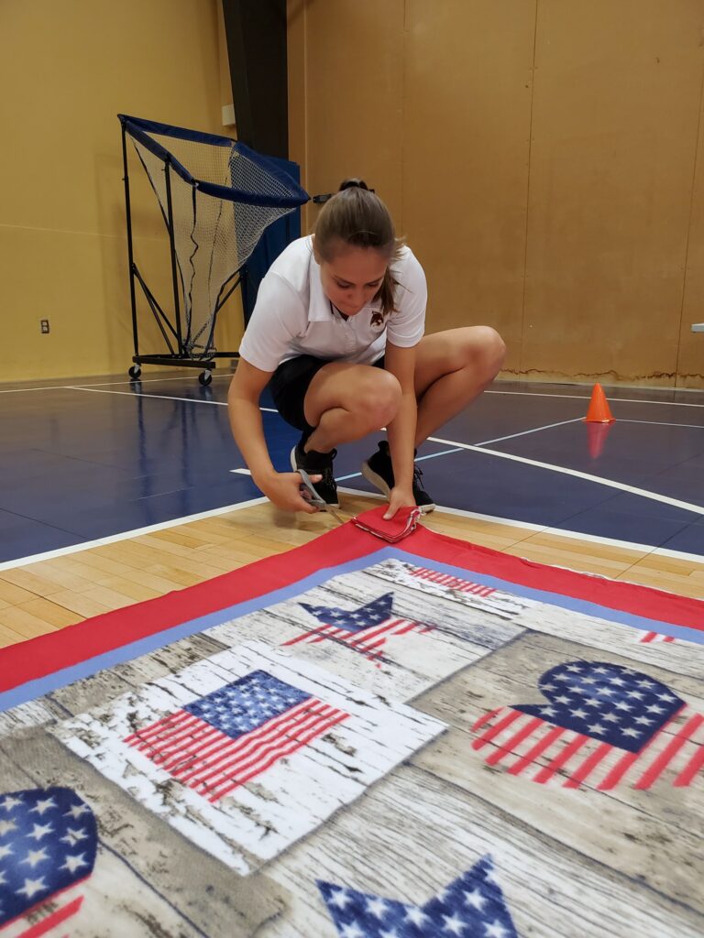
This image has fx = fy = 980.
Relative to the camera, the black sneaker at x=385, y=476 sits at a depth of 2.63 meters.
